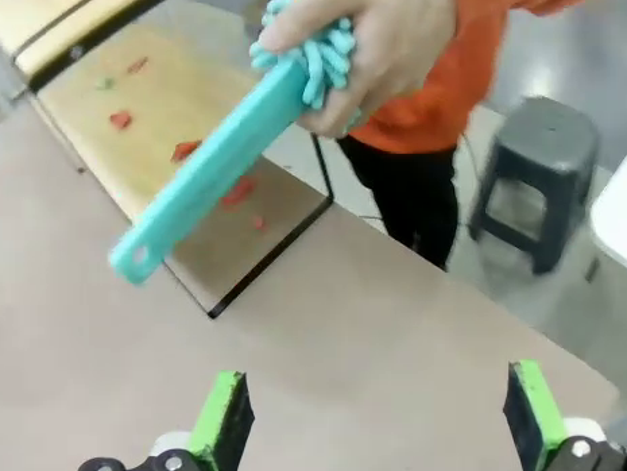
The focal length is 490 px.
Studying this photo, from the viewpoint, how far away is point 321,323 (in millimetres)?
507

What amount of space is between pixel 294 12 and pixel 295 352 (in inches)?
14.03

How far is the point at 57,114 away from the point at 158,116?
181 mm

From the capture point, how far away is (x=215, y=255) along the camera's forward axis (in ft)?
1.927

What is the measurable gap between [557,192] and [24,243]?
1162 mm

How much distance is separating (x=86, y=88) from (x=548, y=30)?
1958 mm

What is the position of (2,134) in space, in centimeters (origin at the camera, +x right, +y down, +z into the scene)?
(-68.5, -21.7, 89.8)

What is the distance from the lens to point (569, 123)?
112.9cm

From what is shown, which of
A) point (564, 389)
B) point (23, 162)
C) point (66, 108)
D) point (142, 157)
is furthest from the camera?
point (23, 162)

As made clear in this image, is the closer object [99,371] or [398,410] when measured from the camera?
[398,410]

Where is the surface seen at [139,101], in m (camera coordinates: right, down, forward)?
(-0.207, -0.156, 0.536)

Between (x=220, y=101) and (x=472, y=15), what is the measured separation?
309 mm

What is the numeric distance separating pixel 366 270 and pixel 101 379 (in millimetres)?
337

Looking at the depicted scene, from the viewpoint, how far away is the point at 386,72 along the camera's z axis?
0.812ft

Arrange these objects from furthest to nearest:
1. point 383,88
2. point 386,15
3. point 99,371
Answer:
point 99,371
point 383,88
point 386,15

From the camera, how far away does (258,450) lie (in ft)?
1.462

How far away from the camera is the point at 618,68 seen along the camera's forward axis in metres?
1.641

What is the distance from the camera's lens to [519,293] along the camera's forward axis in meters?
1.328

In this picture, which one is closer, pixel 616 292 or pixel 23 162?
pixel 23 162

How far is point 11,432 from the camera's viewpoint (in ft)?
1.659

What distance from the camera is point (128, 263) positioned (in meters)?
0.227

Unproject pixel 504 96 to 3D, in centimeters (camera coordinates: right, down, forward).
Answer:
(74.4, -54.5, 174.6)

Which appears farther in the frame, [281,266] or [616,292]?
[616,292]
